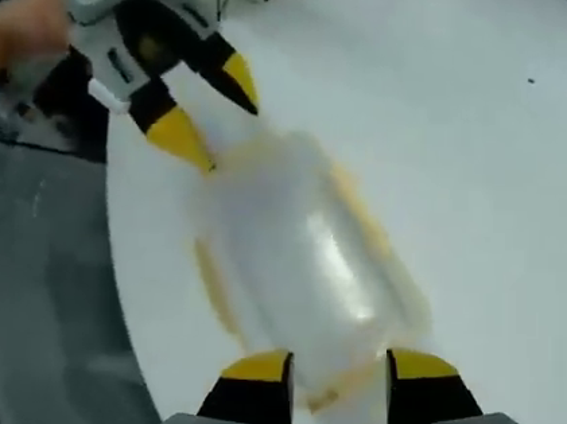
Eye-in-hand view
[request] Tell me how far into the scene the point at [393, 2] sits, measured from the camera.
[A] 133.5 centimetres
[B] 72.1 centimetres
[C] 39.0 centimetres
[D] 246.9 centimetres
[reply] [C]
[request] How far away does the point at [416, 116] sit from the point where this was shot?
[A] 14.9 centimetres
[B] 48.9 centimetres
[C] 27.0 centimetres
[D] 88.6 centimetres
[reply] [C]
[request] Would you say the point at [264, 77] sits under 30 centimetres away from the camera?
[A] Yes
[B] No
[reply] [B]
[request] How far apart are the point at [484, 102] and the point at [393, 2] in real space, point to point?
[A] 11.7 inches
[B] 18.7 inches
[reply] [A]
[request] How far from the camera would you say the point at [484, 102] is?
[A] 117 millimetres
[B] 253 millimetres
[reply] [B]
